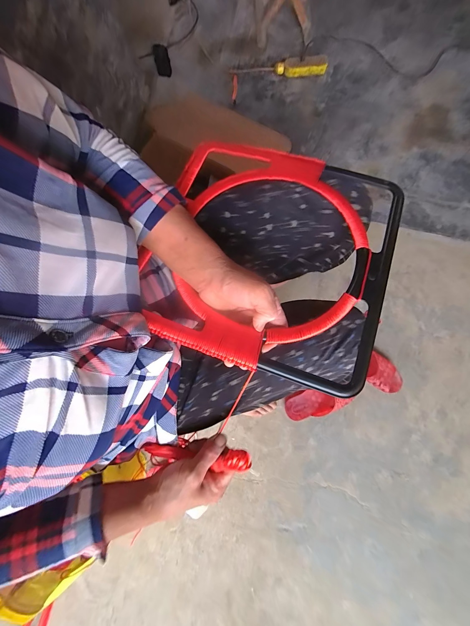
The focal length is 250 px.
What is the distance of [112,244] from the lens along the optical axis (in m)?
0.243

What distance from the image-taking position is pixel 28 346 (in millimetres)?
175

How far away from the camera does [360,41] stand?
101.1 cm

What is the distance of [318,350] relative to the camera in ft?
1.233

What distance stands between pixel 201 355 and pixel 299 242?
0.747 ft

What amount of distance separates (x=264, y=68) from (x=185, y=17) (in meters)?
0.339

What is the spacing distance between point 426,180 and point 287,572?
130.5 cm

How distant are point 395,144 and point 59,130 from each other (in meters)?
1.094

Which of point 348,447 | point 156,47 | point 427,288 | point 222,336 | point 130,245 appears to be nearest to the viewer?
point 130,245

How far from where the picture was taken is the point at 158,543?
0.689 metres

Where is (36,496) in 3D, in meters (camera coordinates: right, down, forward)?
(-0.165, 0.152, 0.208)

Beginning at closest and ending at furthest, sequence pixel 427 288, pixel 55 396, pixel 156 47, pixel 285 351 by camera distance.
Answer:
pixel 55 396, pixel 285 351, pixel 427 288, pixel 156 47

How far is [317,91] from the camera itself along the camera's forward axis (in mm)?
1007

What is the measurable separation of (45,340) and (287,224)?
12.73 inches

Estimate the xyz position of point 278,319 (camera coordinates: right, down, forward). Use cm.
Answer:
(5.5, 0.8, 31.8)

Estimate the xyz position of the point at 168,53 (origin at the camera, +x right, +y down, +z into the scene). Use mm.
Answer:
(-246, -957, 924)

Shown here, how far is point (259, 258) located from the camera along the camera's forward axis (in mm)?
410

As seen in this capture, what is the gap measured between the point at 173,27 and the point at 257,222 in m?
1.158

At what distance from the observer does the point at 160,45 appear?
3.019ft

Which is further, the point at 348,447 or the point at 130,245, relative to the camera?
the point at 348,447

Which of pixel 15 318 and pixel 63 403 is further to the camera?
pixel 63 403

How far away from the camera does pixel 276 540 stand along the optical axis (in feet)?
2.234

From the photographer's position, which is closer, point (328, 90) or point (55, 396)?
point (55, 396)
